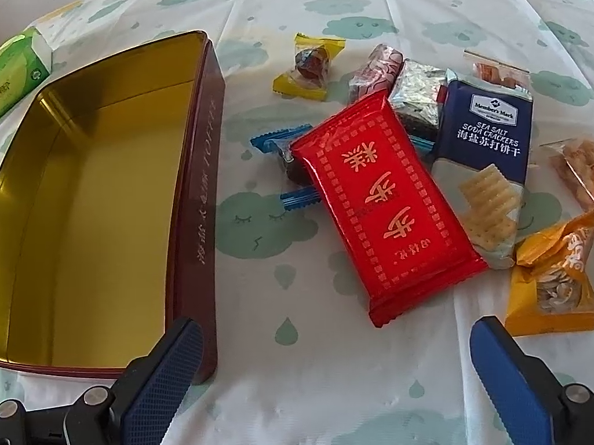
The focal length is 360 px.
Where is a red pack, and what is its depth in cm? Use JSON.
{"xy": [387, 208], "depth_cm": 17.2}
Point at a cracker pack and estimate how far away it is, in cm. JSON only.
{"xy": [490, 152], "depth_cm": 18.6}
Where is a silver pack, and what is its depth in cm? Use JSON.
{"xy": [418, 99], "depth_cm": 21.0}
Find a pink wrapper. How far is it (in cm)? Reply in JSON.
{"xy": [374, 72], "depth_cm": 21.7}
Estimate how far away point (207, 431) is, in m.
0.148
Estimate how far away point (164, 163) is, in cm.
23.2
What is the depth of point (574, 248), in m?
0.150
